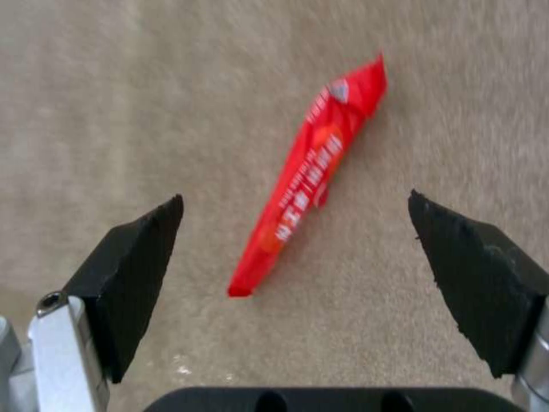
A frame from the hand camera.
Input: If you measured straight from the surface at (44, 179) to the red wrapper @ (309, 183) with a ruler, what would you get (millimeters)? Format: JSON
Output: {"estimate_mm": 454}
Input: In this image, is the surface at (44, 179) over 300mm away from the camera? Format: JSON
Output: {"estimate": true}
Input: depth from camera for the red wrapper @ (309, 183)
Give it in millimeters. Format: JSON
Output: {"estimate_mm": 260}
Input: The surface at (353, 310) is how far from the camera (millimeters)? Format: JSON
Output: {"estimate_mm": 264}
